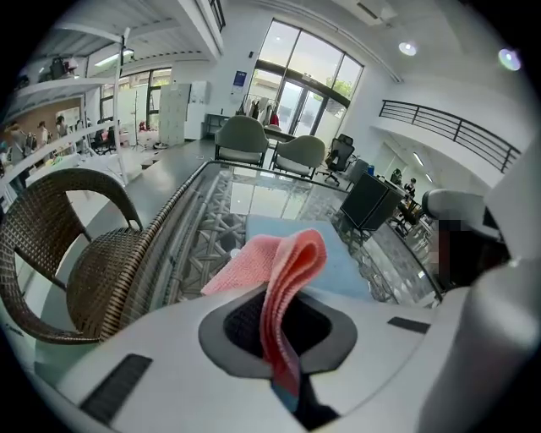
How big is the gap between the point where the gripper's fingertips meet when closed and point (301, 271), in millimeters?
34

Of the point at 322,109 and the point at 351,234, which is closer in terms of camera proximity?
the point at 351,234

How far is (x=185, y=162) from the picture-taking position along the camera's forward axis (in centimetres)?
185.7

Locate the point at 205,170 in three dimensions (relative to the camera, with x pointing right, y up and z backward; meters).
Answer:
(-0.170, 0.122, -0.290)

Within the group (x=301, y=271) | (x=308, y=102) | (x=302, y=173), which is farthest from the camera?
(x=308, y=102)

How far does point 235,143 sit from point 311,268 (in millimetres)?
1117

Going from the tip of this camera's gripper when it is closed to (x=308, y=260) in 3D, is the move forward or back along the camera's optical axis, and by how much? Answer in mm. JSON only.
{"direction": "back", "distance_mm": 24}

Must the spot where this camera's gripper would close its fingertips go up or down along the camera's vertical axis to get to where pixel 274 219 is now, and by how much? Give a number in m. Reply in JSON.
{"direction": "up", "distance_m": 0.052}

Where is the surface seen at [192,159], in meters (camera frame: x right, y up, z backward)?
(-1.492, 1.092, -2.006)

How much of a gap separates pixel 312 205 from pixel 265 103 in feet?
14.367

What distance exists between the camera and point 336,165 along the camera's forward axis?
2.642 meters

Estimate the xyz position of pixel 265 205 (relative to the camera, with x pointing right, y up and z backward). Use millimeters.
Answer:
(-16, 25, -257)

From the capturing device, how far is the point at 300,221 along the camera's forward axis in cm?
20.6

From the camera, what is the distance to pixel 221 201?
226mm

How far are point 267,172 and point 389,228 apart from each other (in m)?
0.469

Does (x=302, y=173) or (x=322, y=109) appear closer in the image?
(x=302, y=173)

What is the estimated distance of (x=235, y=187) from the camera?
277 millimetres

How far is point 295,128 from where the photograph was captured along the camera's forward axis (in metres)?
4.004

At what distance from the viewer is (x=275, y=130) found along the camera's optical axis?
52.77 inches

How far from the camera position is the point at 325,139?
4.196 metres

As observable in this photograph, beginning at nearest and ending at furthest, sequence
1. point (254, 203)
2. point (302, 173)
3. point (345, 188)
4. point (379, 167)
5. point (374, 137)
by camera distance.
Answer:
point (254, 203)
point (302, 173)
point (345, 188)
point (374, 137)
point (379, 167)

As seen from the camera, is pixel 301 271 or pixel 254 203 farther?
pixel 254 203

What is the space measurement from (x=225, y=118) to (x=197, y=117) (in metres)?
0.831

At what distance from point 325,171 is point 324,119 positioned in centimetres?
232.8

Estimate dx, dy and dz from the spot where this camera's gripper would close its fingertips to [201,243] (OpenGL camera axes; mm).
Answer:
(-101, 21, -42)

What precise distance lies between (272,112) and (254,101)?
2.219 ft

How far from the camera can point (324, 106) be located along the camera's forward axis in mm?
3468
